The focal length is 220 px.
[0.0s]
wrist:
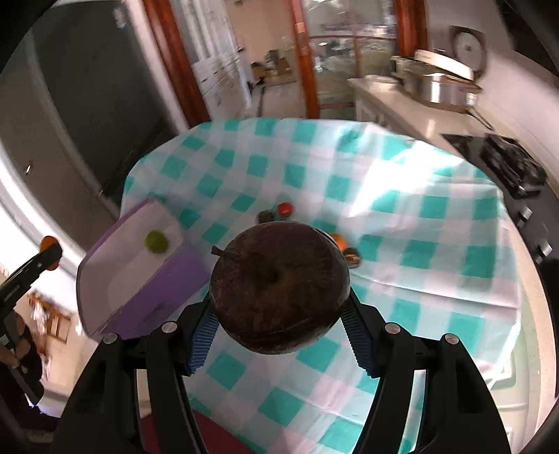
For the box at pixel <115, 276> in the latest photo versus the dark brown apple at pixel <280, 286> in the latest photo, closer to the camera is the dark brown apple.
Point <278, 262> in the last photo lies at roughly 86 mm from the camera.
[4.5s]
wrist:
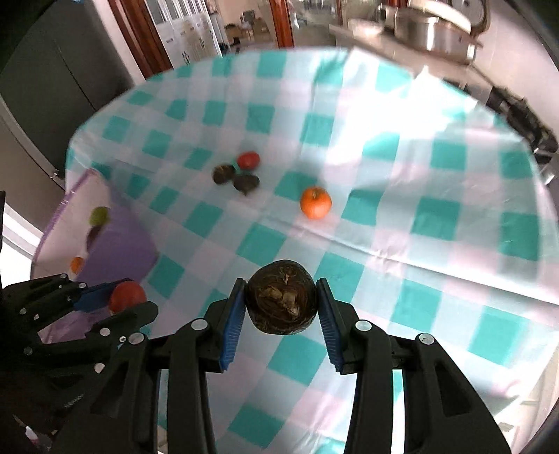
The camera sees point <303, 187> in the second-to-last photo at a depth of 501 mm.
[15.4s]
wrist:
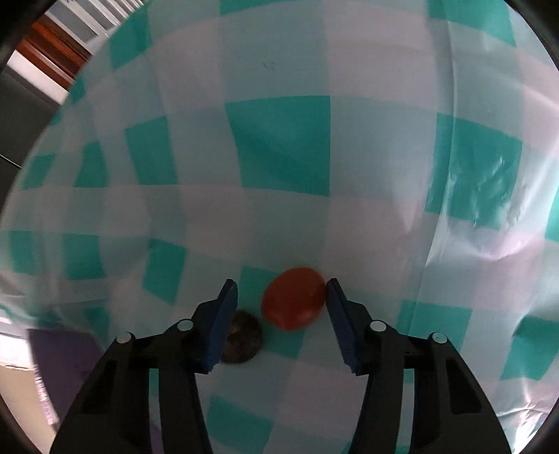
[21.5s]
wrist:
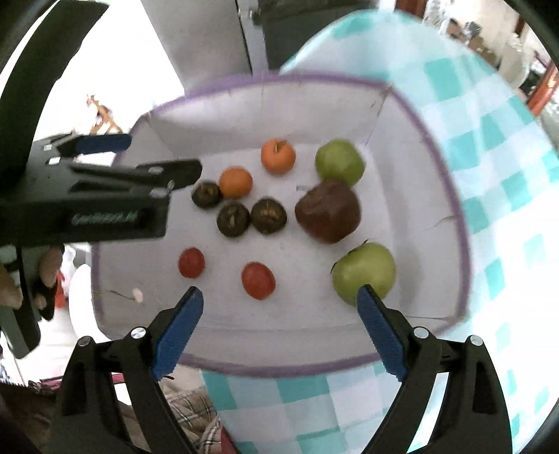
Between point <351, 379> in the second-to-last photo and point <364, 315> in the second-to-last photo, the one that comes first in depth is point <364, 315> in the second-to-last photo.
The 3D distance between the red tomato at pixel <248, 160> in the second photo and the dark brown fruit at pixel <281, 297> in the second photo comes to 290 mm.
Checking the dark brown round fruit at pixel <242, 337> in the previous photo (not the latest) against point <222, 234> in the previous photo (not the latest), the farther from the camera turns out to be point <222, 234> in the previous photo (not the latest).
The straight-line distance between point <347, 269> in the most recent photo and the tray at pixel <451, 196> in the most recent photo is 112 mm.
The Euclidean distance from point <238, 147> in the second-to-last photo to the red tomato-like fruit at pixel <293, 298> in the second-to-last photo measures 92 mm.
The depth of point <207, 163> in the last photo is 280 mm.
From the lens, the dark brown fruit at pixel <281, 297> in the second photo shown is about 106 mm away.
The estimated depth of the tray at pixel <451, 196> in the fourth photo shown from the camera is 132 mm.
